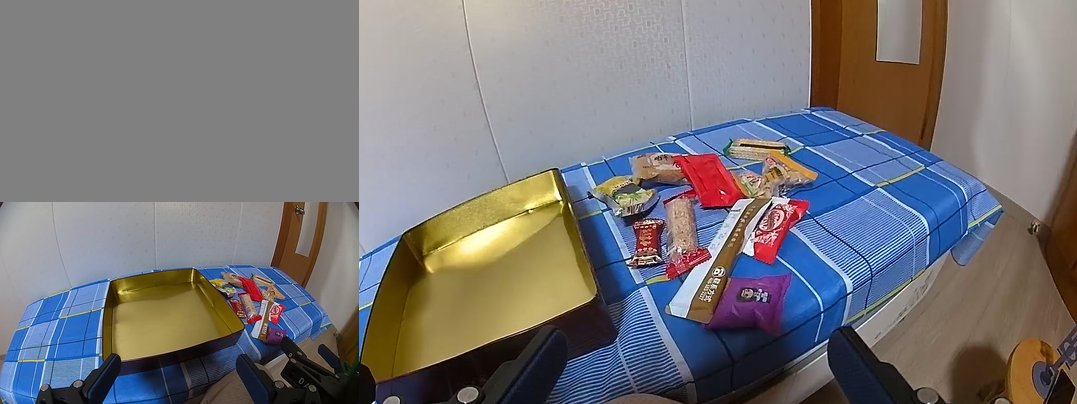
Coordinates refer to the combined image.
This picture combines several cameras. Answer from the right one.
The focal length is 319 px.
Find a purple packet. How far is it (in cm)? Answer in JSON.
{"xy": [753, 302], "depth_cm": 23.7}
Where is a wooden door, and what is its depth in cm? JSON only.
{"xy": [874, 2], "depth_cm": 69.9}
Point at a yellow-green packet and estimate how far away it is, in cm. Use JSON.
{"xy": [627, 194], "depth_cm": 36.4}
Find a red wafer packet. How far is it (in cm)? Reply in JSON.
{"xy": [776, 227], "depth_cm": 32.5}
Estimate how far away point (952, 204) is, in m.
0.37
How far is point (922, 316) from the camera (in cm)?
68.9
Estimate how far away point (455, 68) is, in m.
0.36
